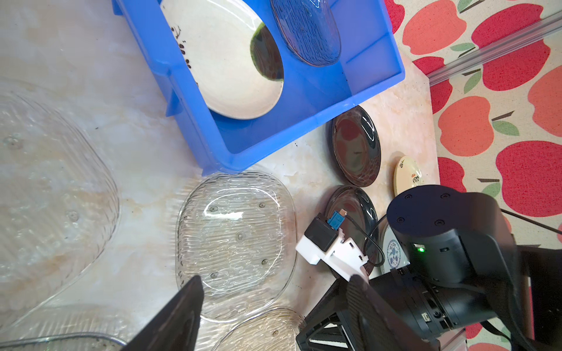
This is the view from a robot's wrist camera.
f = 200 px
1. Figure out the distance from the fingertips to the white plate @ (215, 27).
10.6 in
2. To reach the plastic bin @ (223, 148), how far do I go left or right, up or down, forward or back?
1.4 in left, 1.6 in up, 2.7 in forward
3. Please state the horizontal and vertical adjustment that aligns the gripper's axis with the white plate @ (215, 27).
2.8 in left, 5.0 in up
